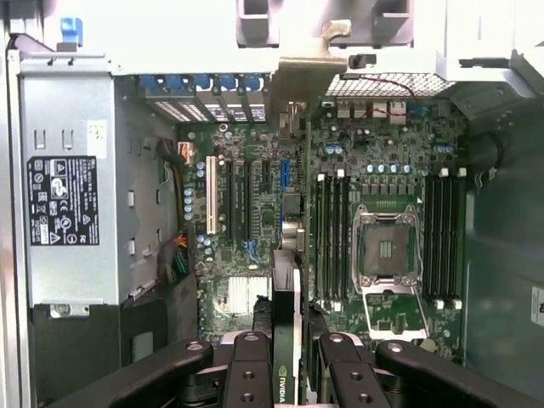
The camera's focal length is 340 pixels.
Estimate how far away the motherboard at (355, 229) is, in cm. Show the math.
True size ≈ 31.1 cm
Edge pixels: (190, 229), (462, 229)
Apparent size = 462 − 190 = 272 px
Depth = focal length × true size / apparent size = 340 × 31.1 / 272 = 38.9 cm
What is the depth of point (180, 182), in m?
0.376
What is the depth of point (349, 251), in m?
0.383
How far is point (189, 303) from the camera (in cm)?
33.4
